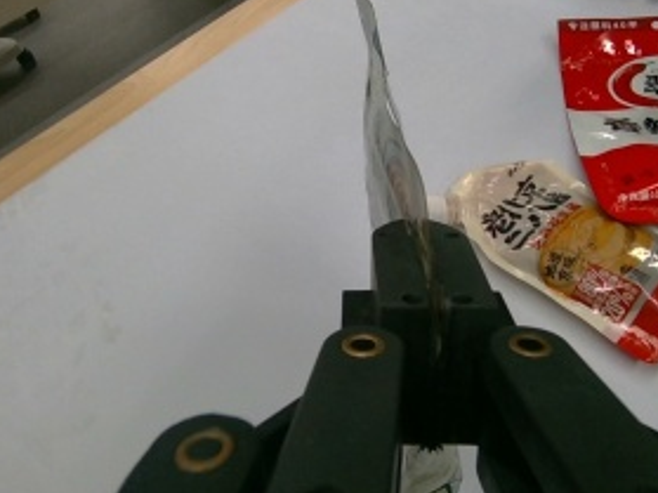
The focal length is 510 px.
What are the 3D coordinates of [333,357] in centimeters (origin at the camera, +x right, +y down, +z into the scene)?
(0.1, 1.5, 7.2)

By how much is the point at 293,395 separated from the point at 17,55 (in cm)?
186.2

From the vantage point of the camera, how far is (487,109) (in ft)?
1.297

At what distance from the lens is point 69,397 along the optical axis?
12.33 inches

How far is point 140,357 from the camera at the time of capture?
320 mm

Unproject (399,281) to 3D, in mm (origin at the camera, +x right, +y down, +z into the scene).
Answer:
(13, 6, 90)

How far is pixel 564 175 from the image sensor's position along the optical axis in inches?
13.22

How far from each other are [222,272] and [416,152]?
0.166 metres

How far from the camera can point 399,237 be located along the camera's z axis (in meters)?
0.113

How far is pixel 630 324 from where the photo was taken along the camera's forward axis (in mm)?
262

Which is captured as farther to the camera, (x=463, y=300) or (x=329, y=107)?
(x=329, y=107)

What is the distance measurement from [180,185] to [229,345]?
15.1cm

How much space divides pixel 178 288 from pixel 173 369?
57 millimetres

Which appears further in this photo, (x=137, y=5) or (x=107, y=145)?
(x=137, y=5)

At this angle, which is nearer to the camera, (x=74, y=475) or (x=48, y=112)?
(x=74, y=475)

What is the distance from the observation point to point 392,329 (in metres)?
0.082

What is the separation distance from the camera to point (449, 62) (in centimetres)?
43.8
